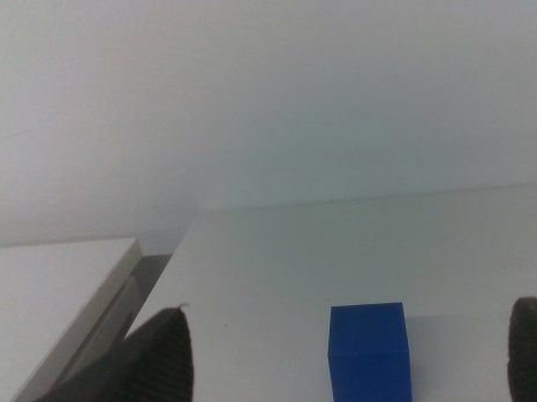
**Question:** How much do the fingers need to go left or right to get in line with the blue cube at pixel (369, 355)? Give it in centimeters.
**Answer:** right by 1.8 centimeters

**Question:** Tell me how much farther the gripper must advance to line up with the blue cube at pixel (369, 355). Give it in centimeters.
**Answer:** 15.7 centimeters

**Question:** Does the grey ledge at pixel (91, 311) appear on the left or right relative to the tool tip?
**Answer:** left

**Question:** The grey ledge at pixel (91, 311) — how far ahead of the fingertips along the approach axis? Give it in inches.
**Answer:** 12.5 inches

